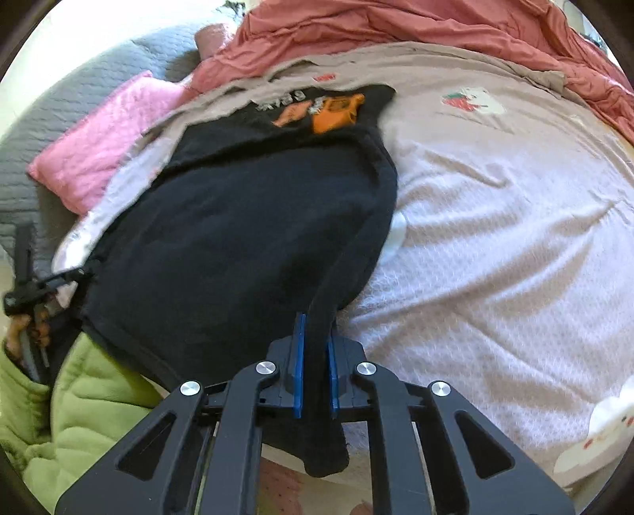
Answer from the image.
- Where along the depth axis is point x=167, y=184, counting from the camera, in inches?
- 11.7 inches
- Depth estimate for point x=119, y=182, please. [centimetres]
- 50.2 centimetres
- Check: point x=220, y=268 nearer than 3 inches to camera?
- No
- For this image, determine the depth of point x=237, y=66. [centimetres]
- 52.9 centimetres
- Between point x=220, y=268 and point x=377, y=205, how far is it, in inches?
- 4.7 inches
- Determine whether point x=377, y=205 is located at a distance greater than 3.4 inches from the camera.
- Yes
